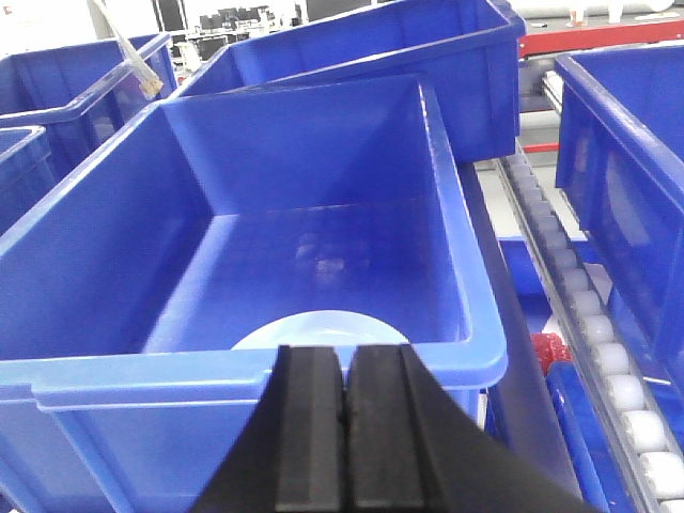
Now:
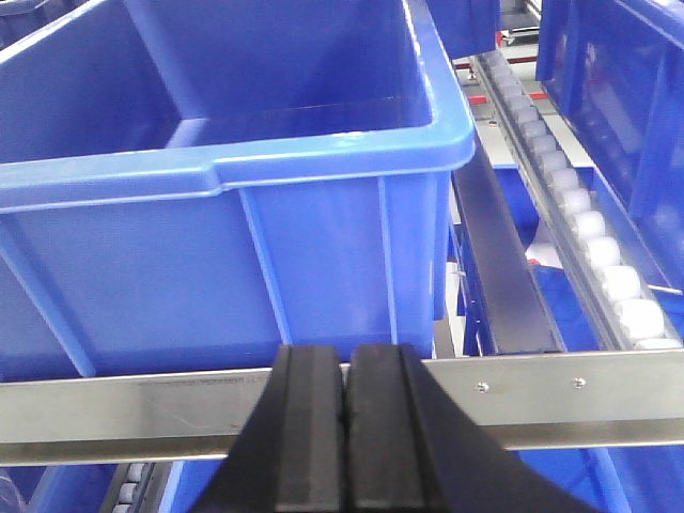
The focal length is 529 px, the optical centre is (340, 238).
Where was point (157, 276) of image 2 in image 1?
[202, 443]
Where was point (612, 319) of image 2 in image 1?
[638, 469]
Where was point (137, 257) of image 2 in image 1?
[185, 428]
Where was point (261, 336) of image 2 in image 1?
hidden
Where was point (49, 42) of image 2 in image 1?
[98, 169]
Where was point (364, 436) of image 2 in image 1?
on the gripper
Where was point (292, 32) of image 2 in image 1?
[321, 139]
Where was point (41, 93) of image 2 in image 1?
[90, 221]
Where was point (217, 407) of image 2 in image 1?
out of view
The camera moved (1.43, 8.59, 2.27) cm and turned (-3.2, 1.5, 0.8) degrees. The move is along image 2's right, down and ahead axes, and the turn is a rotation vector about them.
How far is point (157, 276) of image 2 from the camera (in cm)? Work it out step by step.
In image 1: (202, 443)
Lens distortion: small
Without the rotation = (202, 443) rotated by (3.2, -1.5, -0.8) degrees = (193, 413)
Shift in y = 413 - 276 = 137 px
Pixels from centre = 413 - 238 = 175 px
Depth = (focal length × move down - pixels from centre × move ahead) / shift = (529 × 8.59 - 175 × 2.27) / 137 = (4544.11 - 397.25) / 137 = 4146.86 / 137 = 30.3 cm
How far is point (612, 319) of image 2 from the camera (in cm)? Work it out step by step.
In image 1: (638, 469)
Lens distortion: small
Without the rotation = (638, 469) rotated by (3.2, -1.5, -0.8) degrees = (617, 428)
Shift in y = 428 - 319 = 109 px
Pixels from centre = 428 - 238 = 190 px
Depth = (focal length × move down - pixels from centre × move ahead) / shift = (529 × 8.59 - 190 × 2.27) / 109 = (4544.11 - 431.3) / 109 = 4112.81 / 109 = 37.7 cm
